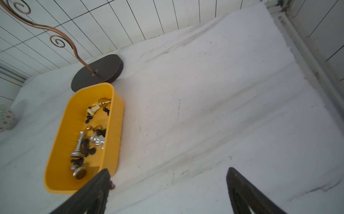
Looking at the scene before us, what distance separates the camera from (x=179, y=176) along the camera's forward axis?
248 millimetres

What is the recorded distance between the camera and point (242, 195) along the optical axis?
76 mm

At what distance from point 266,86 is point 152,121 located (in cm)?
27.2

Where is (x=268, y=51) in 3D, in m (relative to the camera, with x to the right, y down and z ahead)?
(0.247, -0.126, 0.292)

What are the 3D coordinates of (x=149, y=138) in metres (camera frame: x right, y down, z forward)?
(-0.044, 0.075, 0.300)

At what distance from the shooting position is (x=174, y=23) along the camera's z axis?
423 millimetres

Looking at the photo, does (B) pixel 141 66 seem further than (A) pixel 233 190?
Yes

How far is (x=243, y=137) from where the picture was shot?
240 millimetres

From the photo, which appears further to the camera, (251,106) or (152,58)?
(152,58)

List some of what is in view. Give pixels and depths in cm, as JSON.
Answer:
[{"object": "box", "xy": [115, 129], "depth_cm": 29.5}]

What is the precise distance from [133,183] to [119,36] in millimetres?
472

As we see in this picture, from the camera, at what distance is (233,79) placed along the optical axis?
293mm

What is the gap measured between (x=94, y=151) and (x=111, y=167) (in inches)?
3.71

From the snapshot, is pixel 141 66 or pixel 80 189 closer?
pixel 80 189

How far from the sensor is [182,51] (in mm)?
380

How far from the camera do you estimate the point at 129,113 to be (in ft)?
1.149

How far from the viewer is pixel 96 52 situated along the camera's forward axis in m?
0.527

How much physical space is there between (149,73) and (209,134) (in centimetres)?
24.8
